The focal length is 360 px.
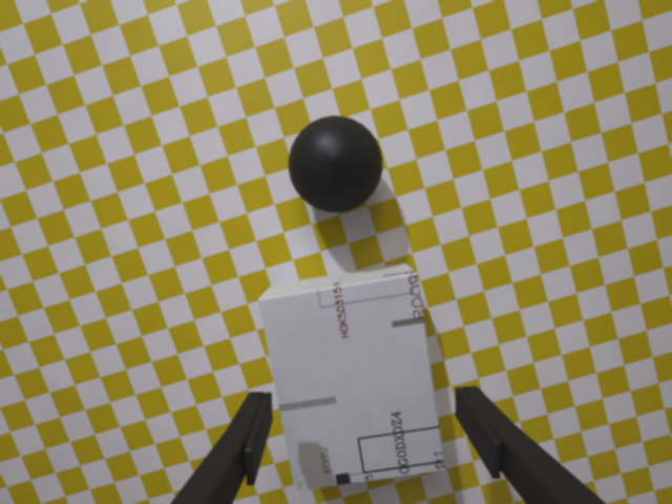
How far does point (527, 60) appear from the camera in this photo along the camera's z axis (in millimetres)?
177

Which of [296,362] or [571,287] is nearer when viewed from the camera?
[296,362]

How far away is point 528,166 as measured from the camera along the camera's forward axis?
0.599ft

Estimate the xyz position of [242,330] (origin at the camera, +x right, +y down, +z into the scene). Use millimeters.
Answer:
(-51, 43, 195)

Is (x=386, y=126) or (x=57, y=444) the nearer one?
(x=386, y=126)

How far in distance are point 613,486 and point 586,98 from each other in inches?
8.34

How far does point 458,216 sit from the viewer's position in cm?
18.6

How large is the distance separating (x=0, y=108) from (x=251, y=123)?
0.13 m

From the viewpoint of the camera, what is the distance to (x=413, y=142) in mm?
182

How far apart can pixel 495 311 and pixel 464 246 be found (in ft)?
0.13

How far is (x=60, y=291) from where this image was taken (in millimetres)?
194

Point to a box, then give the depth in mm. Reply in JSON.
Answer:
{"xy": [353, 376], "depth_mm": 162}

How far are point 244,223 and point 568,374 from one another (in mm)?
193

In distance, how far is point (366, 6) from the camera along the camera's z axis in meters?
0.18

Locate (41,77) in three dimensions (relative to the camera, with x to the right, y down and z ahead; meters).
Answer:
(-0.150, -0.089, 0.182)

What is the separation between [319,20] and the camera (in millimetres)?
177

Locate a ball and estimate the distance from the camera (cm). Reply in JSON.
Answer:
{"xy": [335, 164], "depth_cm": 14.2}

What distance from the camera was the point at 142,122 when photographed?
7.22 inches

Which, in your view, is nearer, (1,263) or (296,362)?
(296,362)
